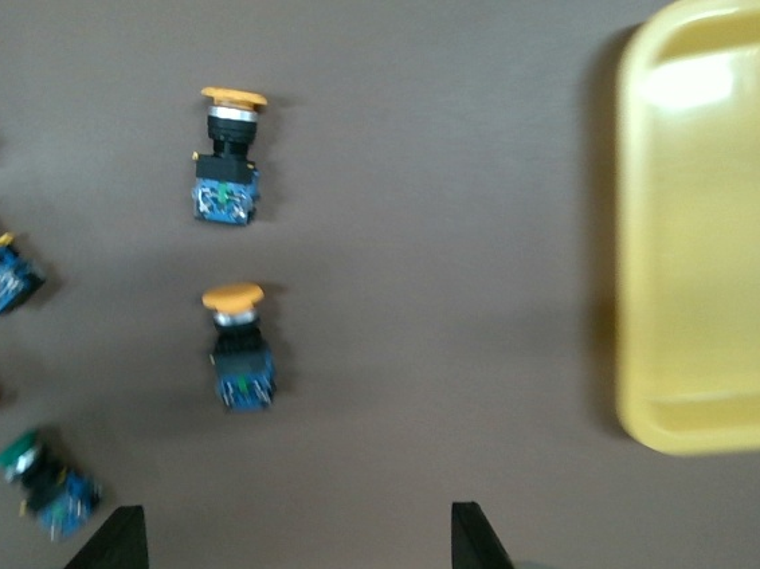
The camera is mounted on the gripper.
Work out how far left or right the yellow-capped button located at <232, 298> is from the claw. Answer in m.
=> left 0.05
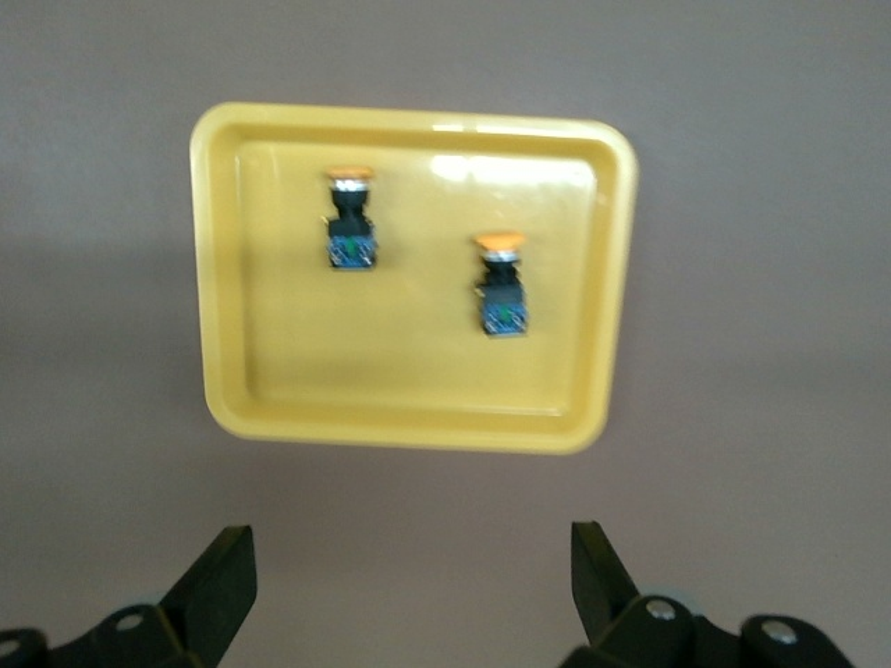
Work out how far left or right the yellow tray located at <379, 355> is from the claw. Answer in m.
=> left 0.05
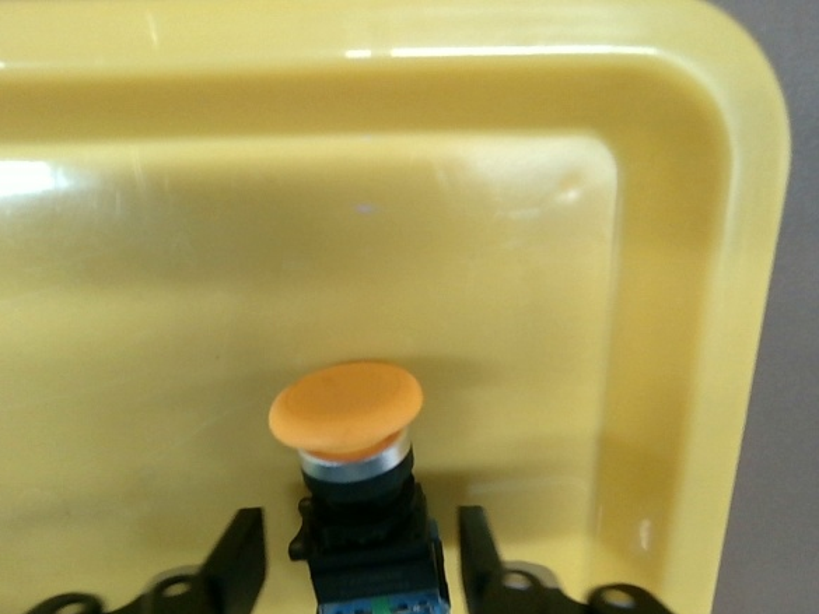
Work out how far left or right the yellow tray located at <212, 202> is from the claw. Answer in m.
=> left 0.04
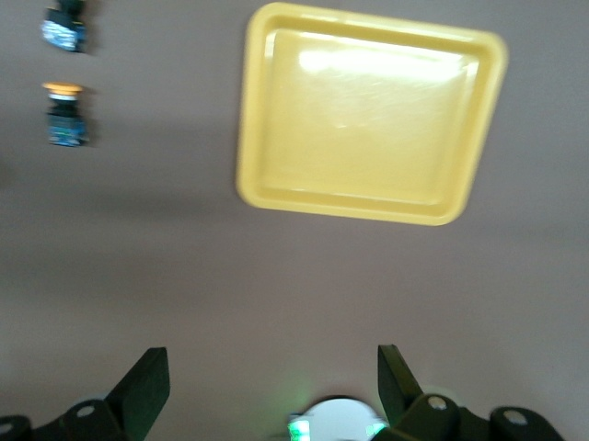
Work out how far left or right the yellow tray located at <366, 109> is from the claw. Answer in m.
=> right 0.11
